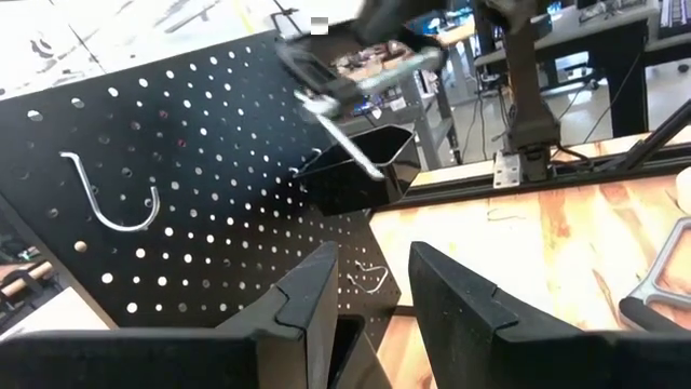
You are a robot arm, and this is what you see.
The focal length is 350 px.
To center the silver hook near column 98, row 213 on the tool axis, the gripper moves 17 centimeters to the left and 3 centimeters down.
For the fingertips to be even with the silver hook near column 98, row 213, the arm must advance 11 centimeters.
